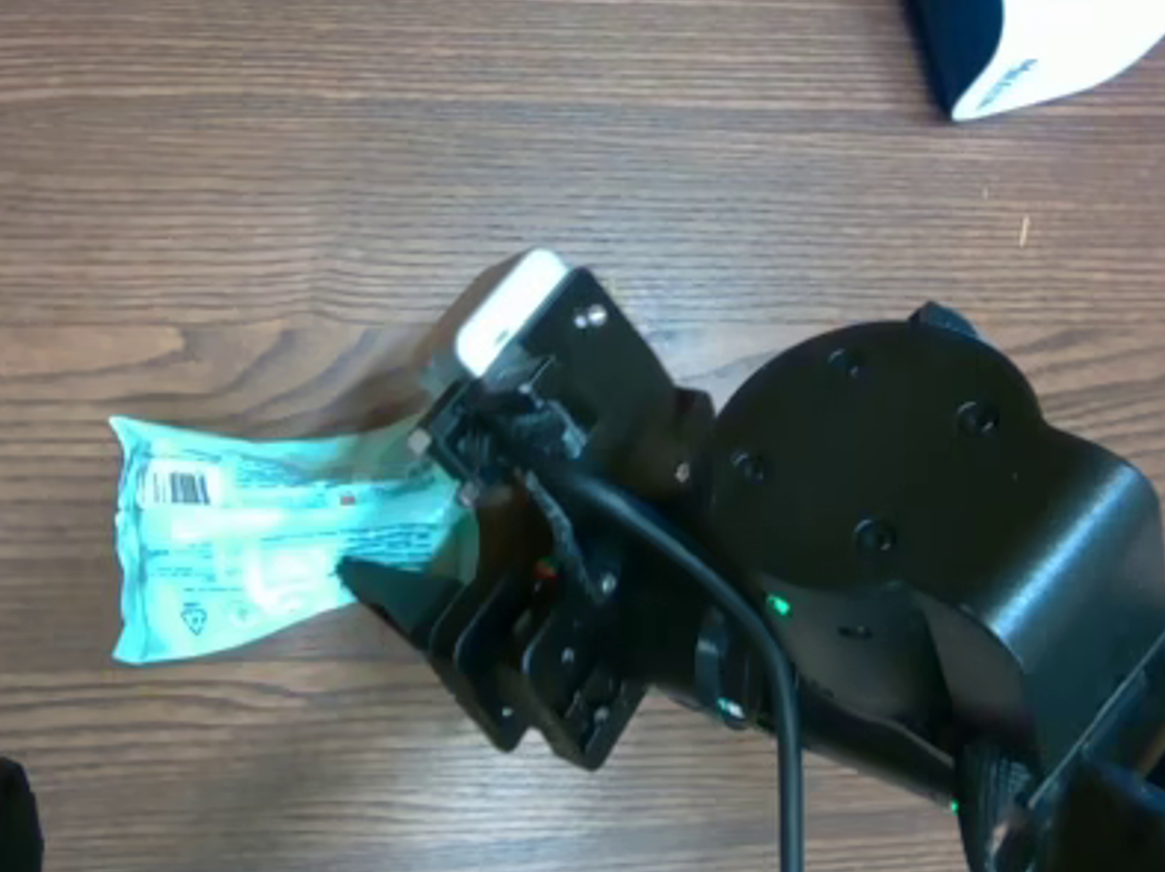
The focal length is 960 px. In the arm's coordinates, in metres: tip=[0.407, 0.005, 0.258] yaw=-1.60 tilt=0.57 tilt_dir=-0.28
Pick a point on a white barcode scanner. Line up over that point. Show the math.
White barcode scanner: at (1042, 13)
Where the gripper would land: (413, 635)
Error right in the image ≈ 0.218 m
Error up in the image ≈ 0.228 m
Image right, in the arm's axes = (cos(yaw), sin(yaw)) = (cos(-1.60), sin(-1.60)) = (-0.029, -1.000)
Image up, in the arm's axes = (-sin(yaw), cos(yaw)) = (1.000, -0.029)
Move = error right × image right + error up × image up = 0.218 × (-0.029, -1.000) + 0.228 × (1.000, -0.029) = (0.222, -0.225) m
Target = tip + move = (0.407, 0.005) + (0.222, -0.225) = (0.629, -0.220) m
Length of the move = √(0.222² + (-0.225)²) = 0.316 m
Lined up before the move (within 0.02 m)? 0.316 ≥ 0.02, so no
